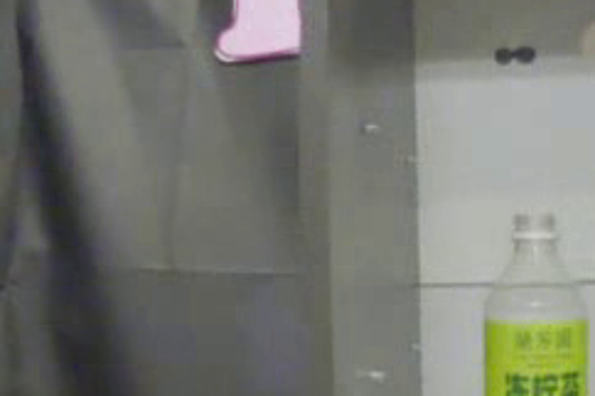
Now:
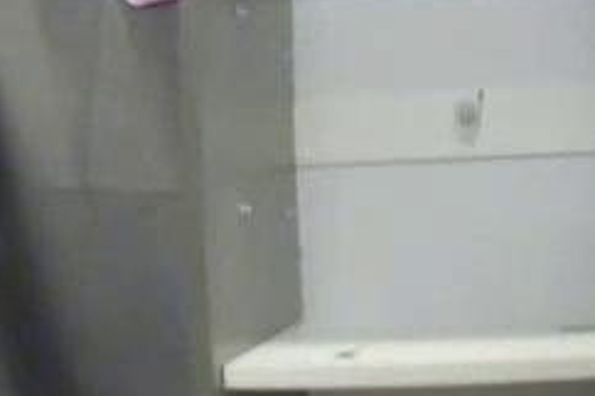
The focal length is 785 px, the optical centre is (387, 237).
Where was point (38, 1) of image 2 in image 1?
[119, 53]
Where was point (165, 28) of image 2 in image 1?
[269, 99]
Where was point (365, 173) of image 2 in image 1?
[499, 295]
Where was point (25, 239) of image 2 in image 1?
[107, 322]
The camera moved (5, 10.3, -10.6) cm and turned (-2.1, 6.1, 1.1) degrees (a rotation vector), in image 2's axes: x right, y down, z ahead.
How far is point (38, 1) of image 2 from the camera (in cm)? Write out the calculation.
In image 1: (119, 53)
Lens distortion: too large to triangulate
Depth ≈ 121.5 cm
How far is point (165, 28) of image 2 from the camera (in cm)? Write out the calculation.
In image 1: (269, 99)
Lens distortion: too large to triangulate
Depth ≈ 120.3 cm
